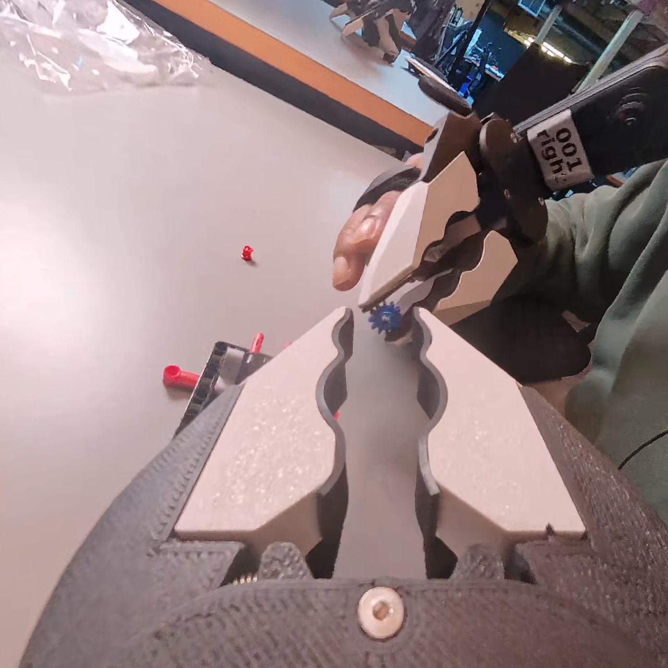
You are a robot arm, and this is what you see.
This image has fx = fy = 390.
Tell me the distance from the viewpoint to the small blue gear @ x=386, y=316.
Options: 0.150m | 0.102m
0.150m

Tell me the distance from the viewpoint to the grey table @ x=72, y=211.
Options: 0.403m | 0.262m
0.262m

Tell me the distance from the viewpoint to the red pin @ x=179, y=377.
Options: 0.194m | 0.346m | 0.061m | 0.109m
0.194m

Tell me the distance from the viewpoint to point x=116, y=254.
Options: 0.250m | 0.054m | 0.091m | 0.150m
0.250m

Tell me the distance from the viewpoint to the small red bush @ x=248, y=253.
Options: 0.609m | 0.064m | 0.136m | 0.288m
0.288m

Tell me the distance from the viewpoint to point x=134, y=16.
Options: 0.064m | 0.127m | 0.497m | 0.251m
0.497m

